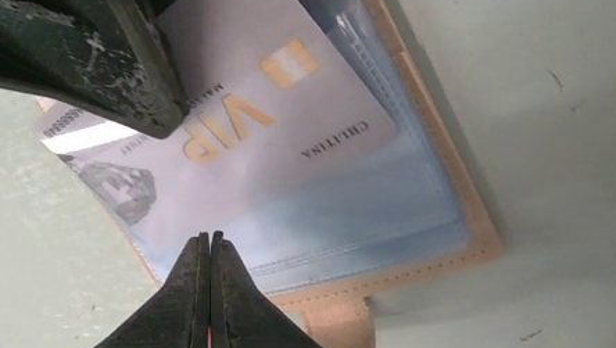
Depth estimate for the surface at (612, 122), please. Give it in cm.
13.8 centimeters
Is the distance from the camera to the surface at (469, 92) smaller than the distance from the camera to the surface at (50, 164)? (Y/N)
Y
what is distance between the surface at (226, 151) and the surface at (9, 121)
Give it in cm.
8.1 centimeters
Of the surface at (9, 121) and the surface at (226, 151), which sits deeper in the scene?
the surface at (9, 121)
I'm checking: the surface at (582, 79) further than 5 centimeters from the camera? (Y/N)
Y
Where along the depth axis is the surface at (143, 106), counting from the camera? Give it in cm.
13.0 centimeters
